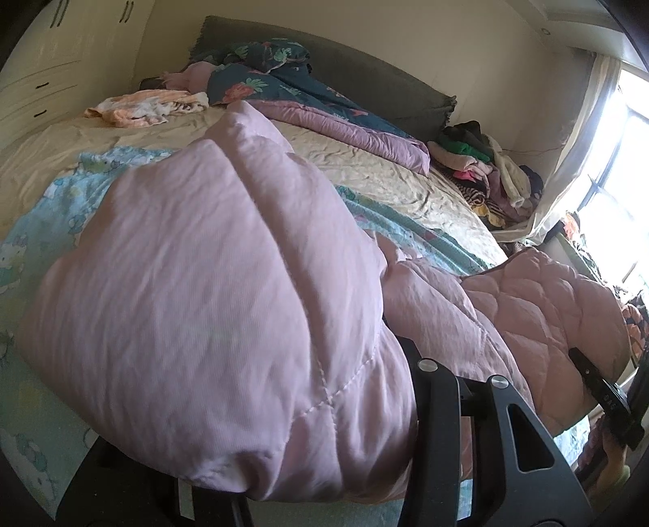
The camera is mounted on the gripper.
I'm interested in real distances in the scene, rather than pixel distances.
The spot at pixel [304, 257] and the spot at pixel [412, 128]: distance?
~2063 mm
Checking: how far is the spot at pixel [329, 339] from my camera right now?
~63 mm
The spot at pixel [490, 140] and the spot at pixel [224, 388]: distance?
~2295 mm
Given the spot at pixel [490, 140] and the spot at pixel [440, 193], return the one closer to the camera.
the spot at pixel [440, 193]
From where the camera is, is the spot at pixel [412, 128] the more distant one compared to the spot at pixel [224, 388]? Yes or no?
yes
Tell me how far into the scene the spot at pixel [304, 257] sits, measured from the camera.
~69 mm
